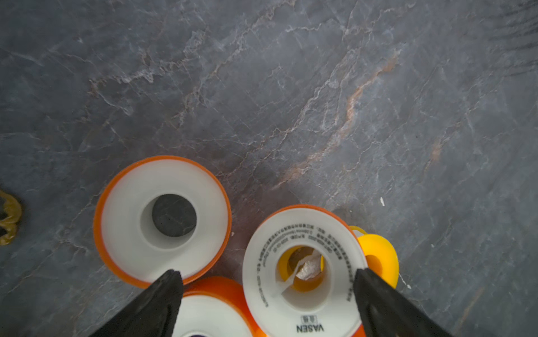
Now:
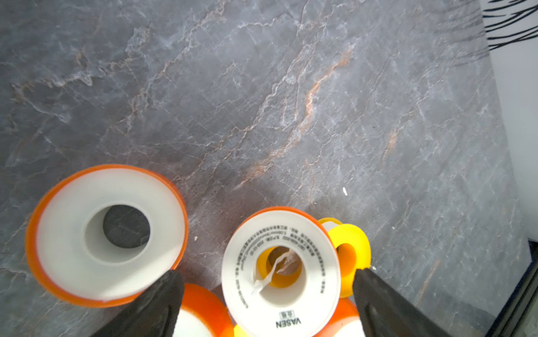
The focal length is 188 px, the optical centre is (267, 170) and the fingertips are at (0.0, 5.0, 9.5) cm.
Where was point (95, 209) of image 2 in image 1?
[150, 197]
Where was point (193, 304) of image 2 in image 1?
[231, 298]
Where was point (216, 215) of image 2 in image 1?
[253, 213]
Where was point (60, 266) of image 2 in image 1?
[119, 246]
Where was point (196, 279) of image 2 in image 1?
[230, 274]
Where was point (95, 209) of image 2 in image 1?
[151, 196]
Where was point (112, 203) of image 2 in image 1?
[165, 192]
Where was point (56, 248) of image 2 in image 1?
[117, 230]
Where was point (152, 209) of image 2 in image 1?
[199, 201]
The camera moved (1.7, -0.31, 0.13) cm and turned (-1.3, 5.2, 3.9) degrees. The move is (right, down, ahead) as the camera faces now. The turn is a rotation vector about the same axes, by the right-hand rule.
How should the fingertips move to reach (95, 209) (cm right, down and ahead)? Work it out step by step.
In image 1: (150, 197)
Lens distortion: small
With the camera's turn undone = (150, 197) rotated by (1.3, -5.2, -3.9) degrees = (127, 203)
Disparity in x = 127 − 95 = 32 px
Pixels from centre = 127 − 267 = -140 px
Depth = (focal length × move right − pixels from centre × move ahead) ÷ disparity = (188 × 1.7 − (-140) × 0.13) ÷ 32 = (319.6 − (-18.2)) ÷ 32 = 337.8 ÷ 32 = 10.6 cm
Right of the camera = (x − centre x) × depth ÷ focal length = (95 − 267) × 10.6 ÷ 188 = -9.7 cm
Down from the camera = (y − centre y) × depth ÷ focal length = (209 − 170) × 10.6 ÷ 188 = 2.2 cm
Offset = (right, down, depth) − fingertips = (-9.7, 2.2, 10.6) − (0.0, 5.0, 9.5) = (-9.7, -2.8, 1.1) cm
If I closed now, would that point be between the fingertips? no
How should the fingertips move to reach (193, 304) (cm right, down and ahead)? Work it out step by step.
In image 1: (231, 298)
Lens distortion: small
With the camera's turn undone = (231, 298) rotated by (1.3, -5.2, -3.9) degrees = (222, 297)
Disparity in x = 222 − 193 = 29 px
Pixels from centre = 222 − 267 = -45 px
Depth = (focal length × move right − pixels from centre × move ahead) ÷ disparity = (188 × 1.7 − (-45) × 0.13) ÷ 29 = (319.6 − (-5.85)) ÷ 29 = 325.45 ÷ 29 = 11.2 cm
Right of the camera ≈ -4.4 cm
Down from the camera ≈ 7.5 cm
Offset = (right, down, depth) − fingertips = (-4.4, 7.5, 11.2) − (0.0, 5.0, 9.5) = (-4.4, 2.5, 1.7) cm
If I closed now, would that point be between the fingertips? no
